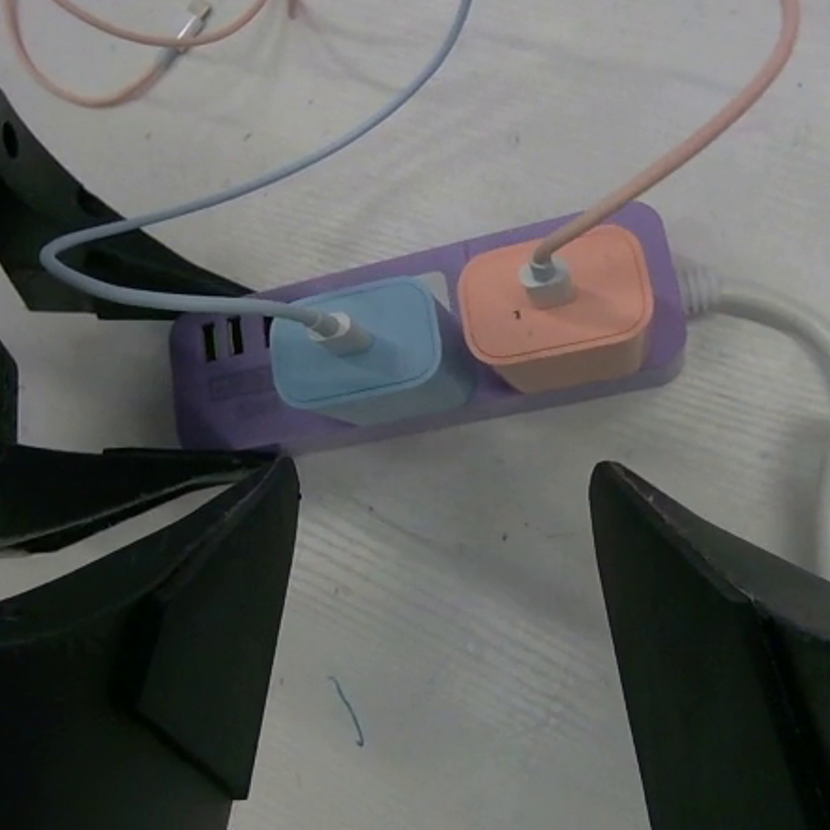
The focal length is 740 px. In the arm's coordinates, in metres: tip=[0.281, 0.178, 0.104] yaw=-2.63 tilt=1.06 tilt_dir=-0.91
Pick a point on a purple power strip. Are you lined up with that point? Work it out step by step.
Purple power strip: pixel (229, 403)
Spot straight below the gripper: (520, 493)
Gap right in the picture: about -0.085 m
Gap up in the picture: about 0.028 m
Picture right, in the arm's axes = (cos(yaw), sin(yaw)) = (cos(-2.63), sin(-2.63)) = (-0.872, -0.490)
Picture up, in the arm's axes = (-sin(yaw), cos(yaw)) = (0.490, -0.872)
Move = gap right * picture right + gap up * picture up = -0.085 * (-0.872, -0.490) + 0.028 * (0.490, -0.872) = (0.088, 0.017) m
Target = tip + move = (0.281, 0.178) + (0.088, 0.017) = (0.369, 0.195) m
Length of the move = sqrt(0.088^2 + 0.017^2) = 0.090 m
Lined up (within 0.02 m)? 0.090 >= 0.02, so no
